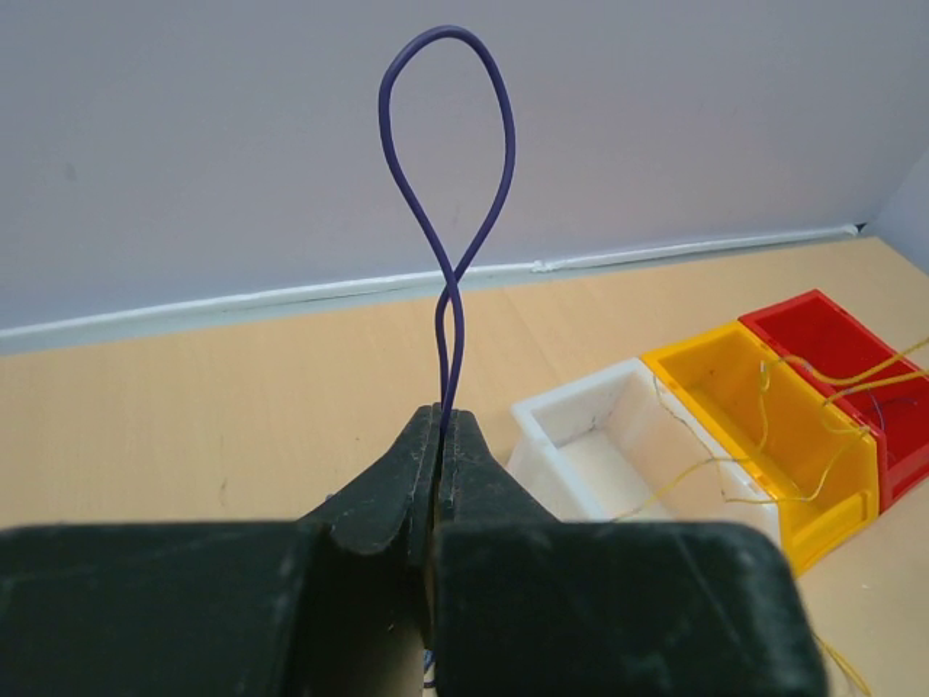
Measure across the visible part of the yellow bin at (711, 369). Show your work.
Real size ~ 18.5 cm
Edges: (710, 331), (854, 533)
Size in pixels = sqrt((854 - 710)**2 + (533 - 331)**2) = 248 px
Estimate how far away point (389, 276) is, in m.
0.57
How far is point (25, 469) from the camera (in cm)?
37.7
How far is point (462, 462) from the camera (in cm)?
10.2
